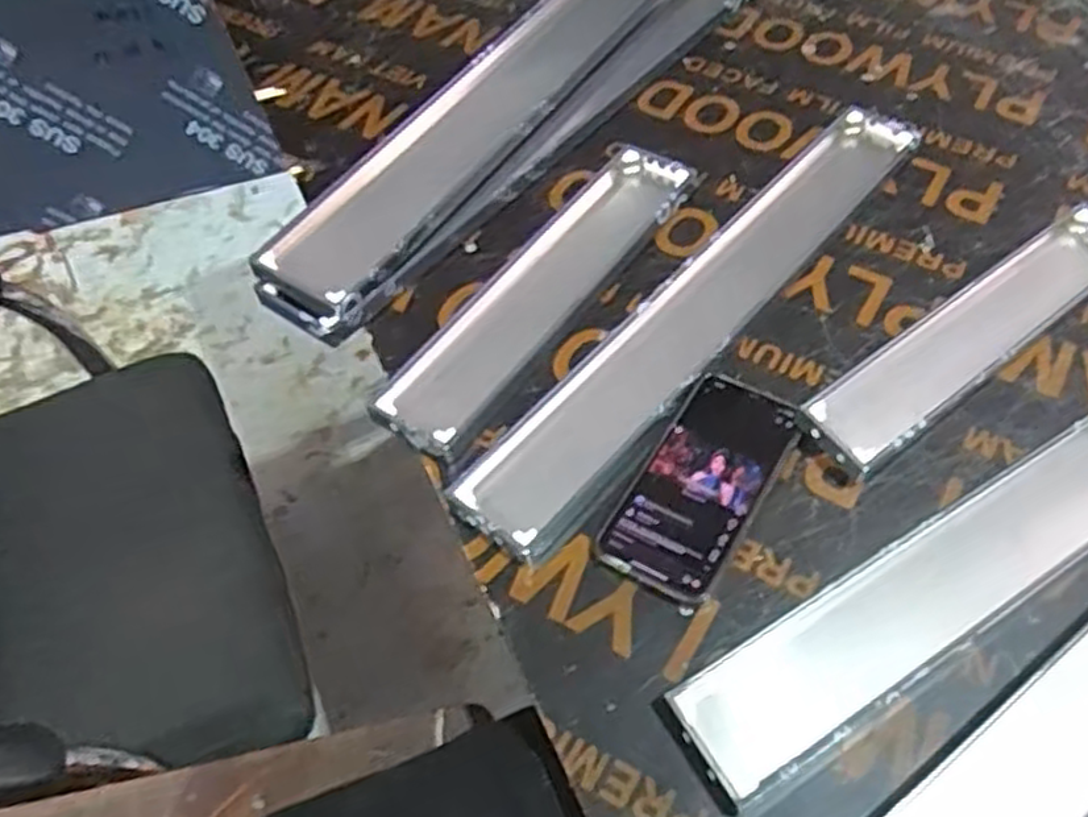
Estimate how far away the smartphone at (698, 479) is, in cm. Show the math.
Opposite edges: (756, 390), (641, 585)
Physical size parallel to the image plane ≈ 14.2 cm
Apparent size = √((756 − 641)² + (585 − 390)²) = 226 px
Focal length ≈ 880 px
Distance = focal length × physical size ÷ apparent size = 880 × 14.2 ÷ 226 = 55.3 cm
